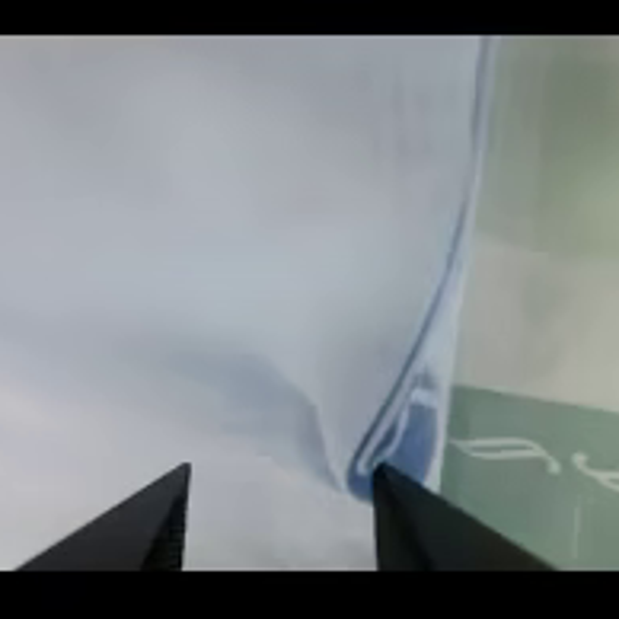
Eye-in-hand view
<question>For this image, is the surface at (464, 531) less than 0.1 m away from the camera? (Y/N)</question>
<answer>N.</answer>
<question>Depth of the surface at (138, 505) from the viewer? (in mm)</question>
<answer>157 mm.</answer>
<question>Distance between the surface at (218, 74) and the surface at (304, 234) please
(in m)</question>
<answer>0.05 m.</answer>
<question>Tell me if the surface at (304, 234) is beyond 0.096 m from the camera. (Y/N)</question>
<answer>Y.</answer>
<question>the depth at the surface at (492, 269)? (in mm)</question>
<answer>182 mm.</answer>
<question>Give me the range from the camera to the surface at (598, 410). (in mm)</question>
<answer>193 mm.</answer>
